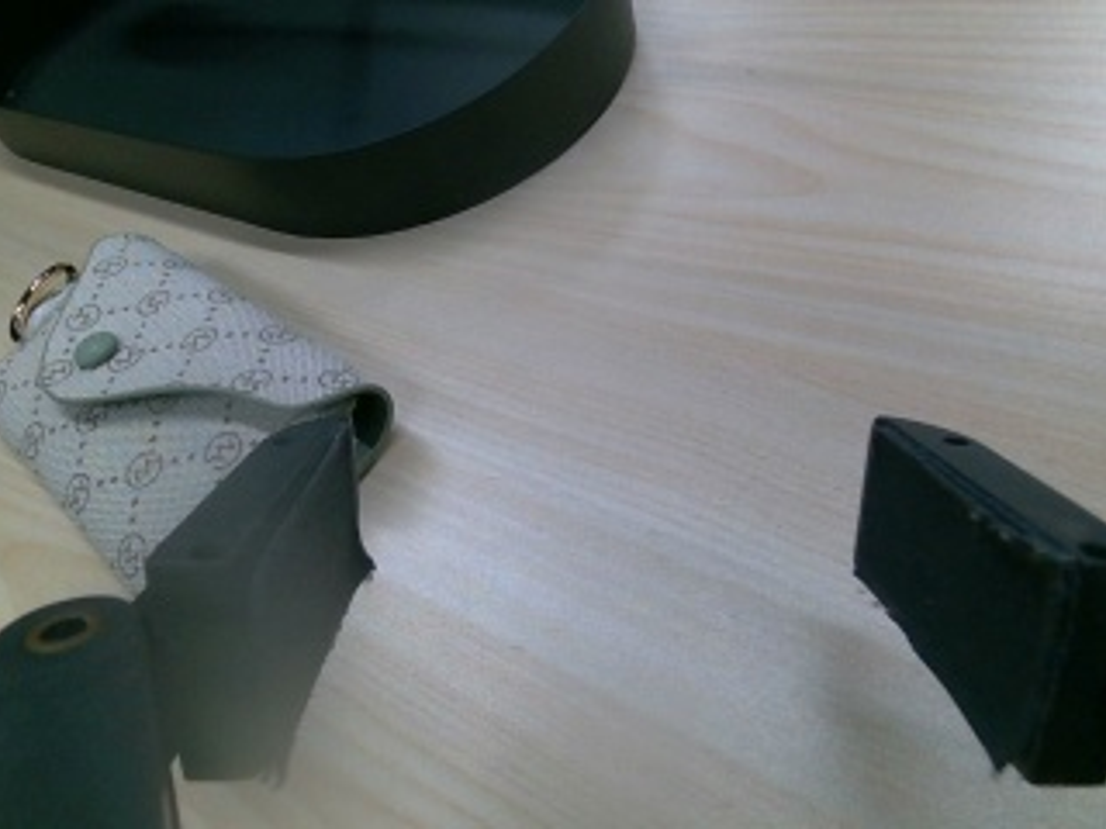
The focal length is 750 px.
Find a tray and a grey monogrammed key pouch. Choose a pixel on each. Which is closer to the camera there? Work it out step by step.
Tray: pixel (312, 115), depth ≈ 25.5 cm
Grey monogrammed key pouch: pixel (153, 374), depth ≈ 16.4 cm
Compare the depths: 16.4 < 25.5
Answer: grey monogrammed key pouch
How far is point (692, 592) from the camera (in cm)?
13.8
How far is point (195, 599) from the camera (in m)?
0.065
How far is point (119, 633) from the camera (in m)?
0.061
